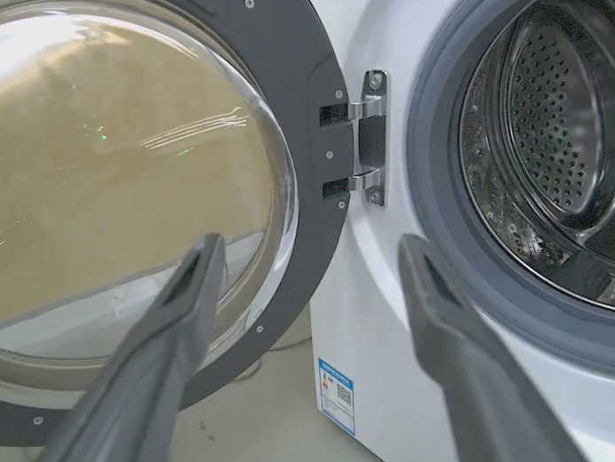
Along the viewing direction, how far away is pixel x=570, y=402? Reply in plain English.
=> About 390 millimeters.
Find which of pixel x=338, y=86 and pixel x=107, y=72 lies farther from the camera. Reply in plain English.
=> Pixel x=338, y=86 is more distant.
What's the 3D distance pixel x=107, y=72 to pixel x=467, y=391? Reply in plain English.
=> Roughly 309 millimeters.
Looking from the camera, how much further away is pixel x=307, y=169 than pixel x=467, y=391? Reply in plain English.
=> 340 millimeters more distance.
Pixel x=96, y=425 — depth? Reply in plain English.
=> Pixel x=96, y=425 sits about 64 millimeters away.
Camera-to-pixel x=150, y=405 range? Reply in plain English.
=> It's roughly 71 millimeters from the lens.
Say how far pixel x=307, y=169 is from pixel x=338, y=86. Reply in plain English.
=> 80 millimeters
